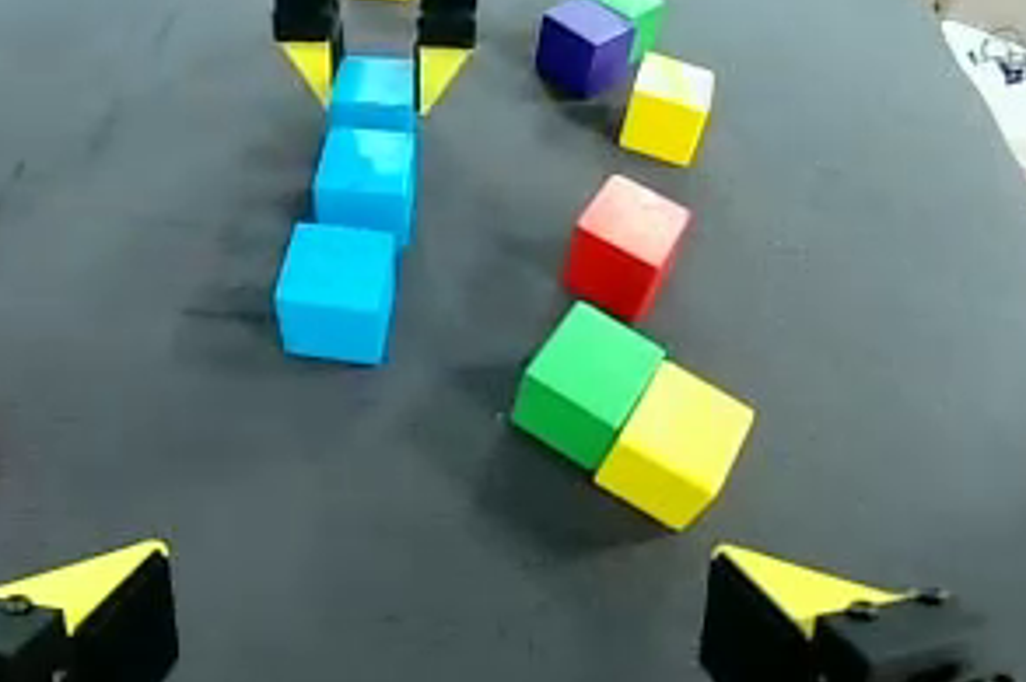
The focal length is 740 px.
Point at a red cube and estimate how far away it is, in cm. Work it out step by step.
Position in the image: (632, 229)
Endpoints: (576, 224), (667, 270)
Apparent size = sqrt((667 - 576)^2 + (270 - 224)^2) = 102 px
Physical size: about 3.2 cm
Distance = focal length * physical size / apparent size = 740 * 3.2 / 102 = 23.2 cm
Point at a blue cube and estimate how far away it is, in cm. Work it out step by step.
Position in the image: (337, 281)
Endpoints: (326, 359), (345, 228)
Apparent size = sqrt((345 - 326)^2 + (359 - 228)^2) = 132 px
Physical size: about 4.0 cm
Distance = focal length * physical size / apparent size = 740 * 4.0 / 132 = 22.4 cm
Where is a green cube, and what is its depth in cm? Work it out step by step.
Position in the image: (593, 368)
Endpoints: (548, 442), (619, 322)
Apparent size = sqrt((619 - 548)^2 + (442 - 322)^2) = 139 px
Physical size: about 4.0 cm
Distance = focal length * physical size / apparent size = 740 * 4.0 / 139 = 21.3 cm
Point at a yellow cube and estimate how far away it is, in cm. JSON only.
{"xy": [677, 445], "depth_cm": 18.3}
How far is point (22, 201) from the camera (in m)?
0.264
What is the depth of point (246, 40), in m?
0.332
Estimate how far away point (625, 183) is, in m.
0.239
